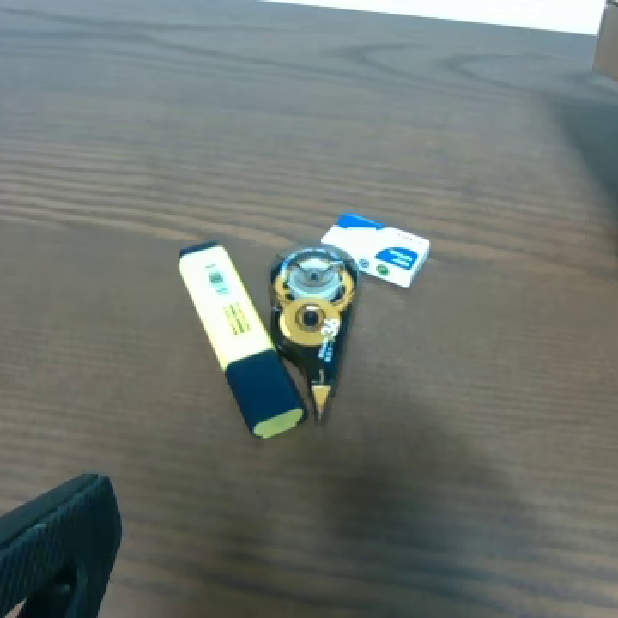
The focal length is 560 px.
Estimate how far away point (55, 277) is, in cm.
28.9
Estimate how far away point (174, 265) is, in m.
0.301
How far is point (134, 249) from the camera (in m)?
0.307
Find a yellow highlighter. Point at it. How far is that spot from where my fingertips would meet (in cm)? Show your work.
Where the fingertips would meet: at (363, 507), depth ≈ 9.5 cm
Yellow highlighter: at (260, 385), depth ≈ 23.9 cm
Forward = object depth − fingertip depth = 23.9 − 9.5 = 14.4 cm
Right of the fingertips ≈ -4.6 cm
Down from the fingertips ≈ -0.1 cm
Distance = √(forward² + right² + down²) = √(14.4² + (-4.6)² + (-0.1)²) = 15.1 cm
